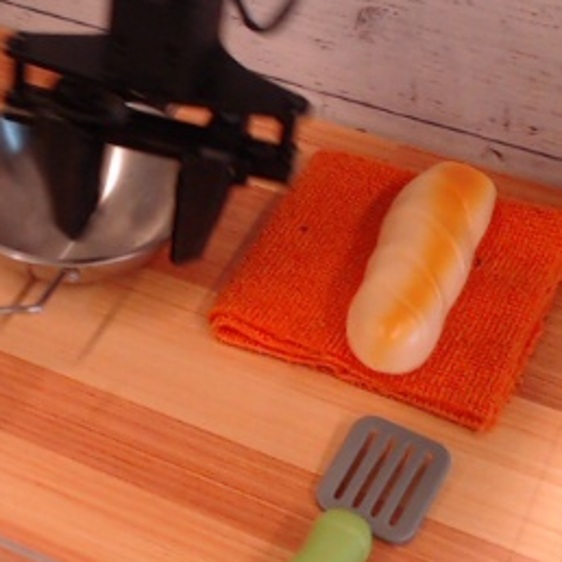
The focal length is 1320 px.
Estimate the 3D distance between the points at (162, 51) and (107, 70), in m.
0.020
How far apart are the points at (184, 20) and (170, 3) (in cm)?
0.7
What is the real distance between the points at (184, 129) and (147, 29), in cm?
4.2
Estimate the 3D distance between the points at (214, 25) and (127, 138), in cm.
4.7
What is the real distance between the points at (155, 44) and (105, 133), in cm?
4.5
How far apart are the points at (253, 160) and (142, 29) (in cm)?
5.8
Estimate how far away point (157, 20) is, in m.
0.403
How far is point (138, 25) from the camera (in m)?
0.406
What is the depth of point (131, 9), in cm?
40.3
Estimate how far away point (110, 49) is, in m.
0.414
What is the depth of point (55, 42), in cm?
43.4
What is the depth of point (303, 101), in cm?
42.1
